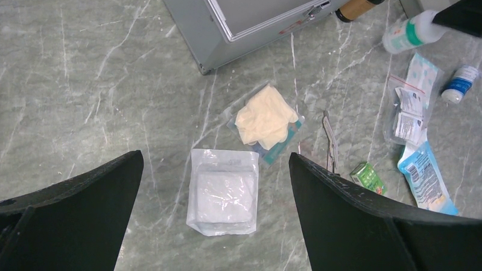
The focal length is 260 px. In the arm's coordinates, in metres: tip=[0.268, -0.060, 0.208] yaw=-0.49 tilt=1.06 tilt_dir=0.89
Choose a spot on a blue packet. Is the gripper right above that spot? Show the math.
Blue packet: at (417, 165)
Where the gripper would land: (172, 161)
Error right in the picture ≈ 0.409 m
Error up in the picture ≈ -0.002 m
Picture right, in the arm's axes = (cos(yaw), sin(yaw)) = (cos(-0.49), sin(-0.49)) = (0.882, -0.471)
Picture up, in the arm's axes = (-sin(yaw), cos(yaw)) = (0.471, 0.882)
Move = error right × picture right + error up × picture up = 0.409 × (0.882, -0.471) + (-0.002) × (0.471, 0.882) = (0.360, -0.194) m
Goal = tip + move = (0.268, -0.060) + (0.360, -0.194) = (0.628, -0.254) m
Length of the move = √(0.360² + (-0.194)²) = 0.409 m
Lined up (within 0.02 m)? 0.409 ≥ 0.02, so no
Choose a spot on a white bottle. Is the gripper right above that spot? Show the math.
White bottle: at (413, 32)
Where the gripper would land: (172, 161)
Error right in the picture ≈ 0.325 m
Error up in the picture ≈ 0.187 m
Picture right, in the arm's axes = (cos(yaw), sin(yaw)) = (cos(-0.49), sin(-0.49)) = (0.882, -0.471)
Picture up, in the arm's axes = (-sin(yaw), cos(yaw)) = (0.471, 0.882)
Move = error right × picture right + error up × picture up = 0.325 × (0.882, -0.471) + 0.187 × (0.471, 0.882) = (0.375, 0.012) m
Goal = tip + move = (0.268, -0.060) + (0.375, 0.012) = (0.643, -0.048) m
Length of the move = √(0.375² + 0.012²) = 0.375 m
Lined up (within 0.02 m)? 0.375 ≥ 0.02, so no
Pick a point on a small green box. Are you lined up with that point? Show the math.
Small green box: at (364, 174)
Where the gripper would land: (172, 161)
Error right in the picture ≈ 0.290 m
Error up in the picture ≈ -0.017 m
Picture right, in the arm's axes = (cos(yaw), sin(yaw)) = (cos(-0.49), sin(-0.49)) = (0.882, -0.471)
Picture up, in the arm's axes = (-sin(yaw), cos(yaw)) = (0.471, 0.882)
Move = error right × picture right + error up × picture up = 0.290 × (0.882, -0.471) + (-0.017) × (0.471, 0.882) = (0.248, -0.152) m
Goal = tip + move = (0.268, -0.060) + (0.248, -0.152) = (0.516, -0.212) m
Length of the move = √(0.248² + (-0.152)²) = 0.291 m
Lined up (within 0.02 m)? 0.291 ≥ 0.02, so no
